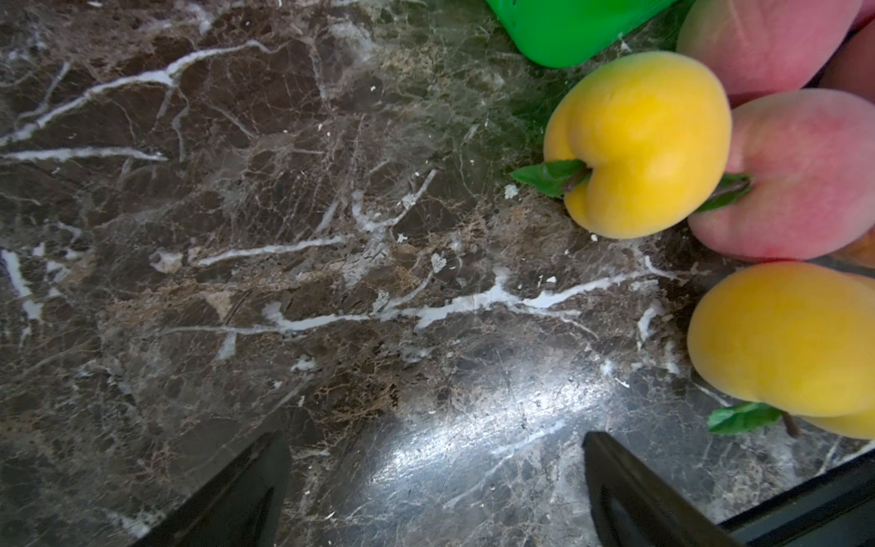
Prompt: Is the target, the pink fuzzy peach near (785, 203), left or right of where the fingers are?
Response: right

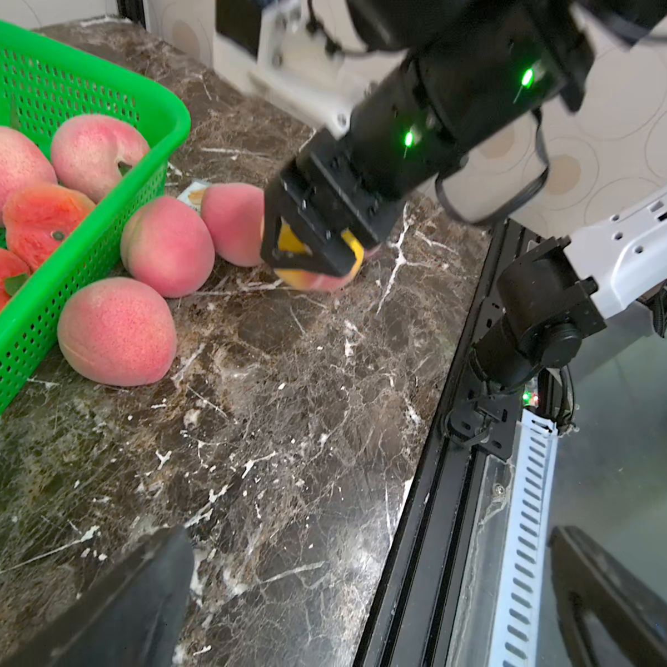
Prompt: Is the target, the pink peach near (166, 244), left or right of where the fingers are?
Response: left

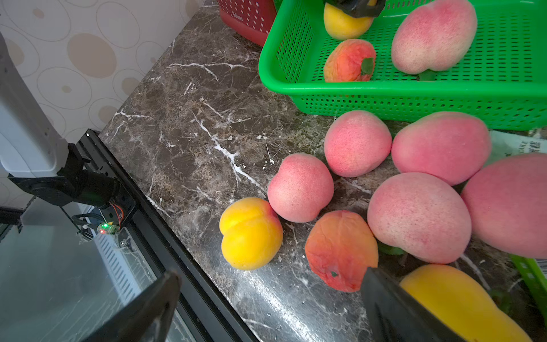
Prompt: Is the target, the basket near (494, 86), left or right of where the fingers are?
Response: right

